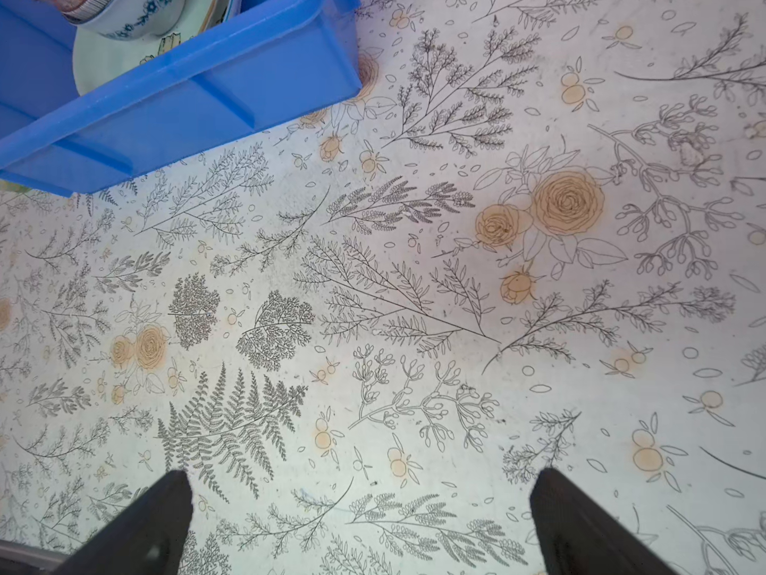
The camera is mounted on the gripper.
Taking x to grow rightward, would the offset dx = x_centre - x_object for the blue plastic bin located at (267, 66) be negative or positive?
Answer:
positive
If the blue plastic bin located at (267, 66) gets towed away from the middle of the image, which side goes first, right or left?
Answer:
left
